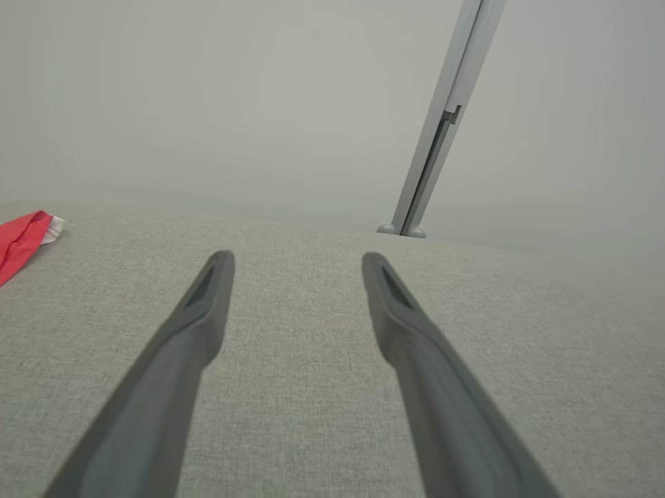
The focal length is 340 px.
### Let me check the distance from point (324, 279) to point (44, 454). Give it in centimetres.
22.8 cm.

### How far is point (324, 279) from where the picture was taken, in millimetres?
322 mm.

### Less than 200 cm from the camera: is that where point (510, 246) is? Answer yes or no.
Yes.

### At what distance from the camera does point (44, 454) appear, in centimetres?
15.5 cm.

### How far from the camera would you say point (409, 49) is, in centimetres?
57.9 cm.

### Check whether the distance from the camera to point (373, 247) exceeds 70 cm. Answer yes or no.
No.

